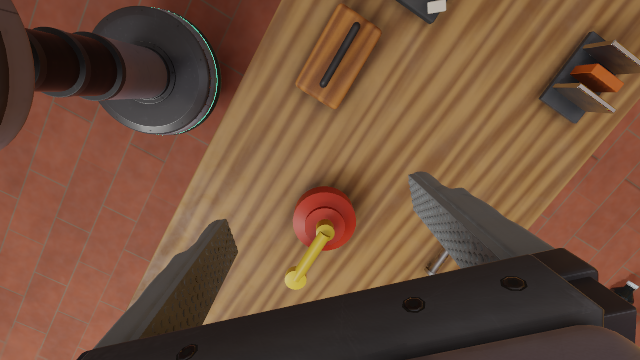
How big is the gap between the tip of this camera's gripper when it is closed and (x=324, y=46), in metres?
0.360

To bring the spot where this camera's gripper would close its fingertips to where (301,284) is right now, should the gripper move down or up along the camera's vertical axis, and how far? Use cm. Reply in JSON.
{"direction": "down", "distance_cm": 15.2}

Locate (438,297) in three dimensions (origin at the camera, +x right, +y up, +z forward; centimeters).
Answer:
(2.5, -2.5, 6.4)

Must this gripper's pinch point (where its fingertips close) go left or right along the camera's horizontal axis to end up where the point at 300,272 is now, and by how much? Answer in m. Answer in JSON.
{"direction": "left", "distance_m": 0.032}

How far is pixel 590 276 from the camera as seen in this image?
7.4 centimetres

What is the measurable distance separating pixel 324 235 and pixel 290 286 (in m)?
0.109

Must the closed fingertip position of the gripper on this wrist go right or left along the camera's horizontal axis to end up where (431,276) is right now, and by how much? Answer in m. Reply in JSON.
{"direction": "right", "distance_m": 0.026}

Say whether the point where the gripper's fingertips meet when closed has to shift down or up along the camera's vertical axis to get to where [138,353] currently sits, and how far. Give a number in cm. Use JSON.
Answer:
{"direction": "down", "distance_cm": 1.9}

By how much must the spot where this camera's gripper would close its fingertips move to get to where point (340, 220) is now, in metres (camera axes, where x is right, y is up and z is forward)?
(0.034, -0.046, 0.321)

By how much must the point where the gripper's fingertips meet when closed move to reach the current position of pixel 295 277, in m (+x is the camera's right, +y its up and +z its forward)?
(-0.040, -0.138, 0.313)

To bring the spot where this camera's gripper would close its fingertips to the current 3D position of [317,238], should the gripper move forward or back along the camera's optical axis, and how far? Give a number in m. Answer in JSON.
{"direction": "forward", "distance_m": 0.298}

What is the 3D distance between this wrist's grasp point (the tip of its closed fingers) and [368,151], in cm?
37.3

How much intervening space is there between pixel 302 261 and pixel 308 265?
0.038 ft

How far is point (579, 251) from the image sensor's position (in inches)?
60.25

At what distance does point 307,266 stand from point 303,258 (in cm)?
1.4

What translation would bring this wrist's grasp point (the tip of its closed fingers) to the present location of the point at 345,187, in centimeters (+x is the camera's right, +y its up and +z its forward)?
(4.7, 0.7, 37.4)

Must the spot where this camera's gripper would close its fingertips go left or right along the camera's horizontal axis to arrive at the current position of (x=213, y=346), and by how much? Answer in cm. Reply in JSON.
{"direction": "left", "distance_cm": 2.3}

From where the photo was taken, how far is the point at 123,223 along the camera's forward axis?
57.19 inches

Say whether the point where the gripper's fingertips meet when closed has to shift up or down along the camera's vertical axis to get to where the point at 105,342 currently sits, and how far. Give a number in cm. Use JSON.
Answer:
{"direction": "down", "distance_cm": 3.0}

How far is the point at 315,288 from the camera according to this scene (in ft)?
2.023
